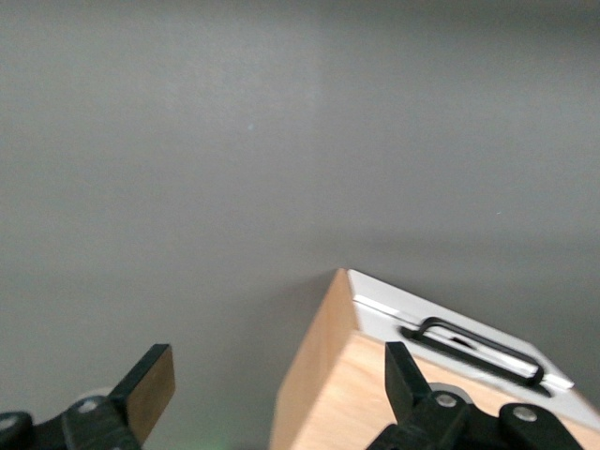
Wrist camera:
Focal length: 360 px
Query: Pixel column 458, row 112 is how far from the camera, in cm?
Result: approximately 52.1 cm
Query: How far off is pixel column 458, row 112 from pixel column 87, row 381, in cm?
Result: approximately 76.5 cm
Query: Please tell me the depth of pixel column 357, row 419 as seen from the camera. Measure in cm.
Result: approximately 39.8 cm
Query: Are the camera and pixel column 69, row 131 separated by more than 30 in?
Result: no
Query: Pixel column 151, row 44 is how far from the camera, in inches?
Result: approximately 20.3 in
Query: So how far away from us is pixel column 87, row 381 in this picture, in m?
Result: approximately 0.647 m
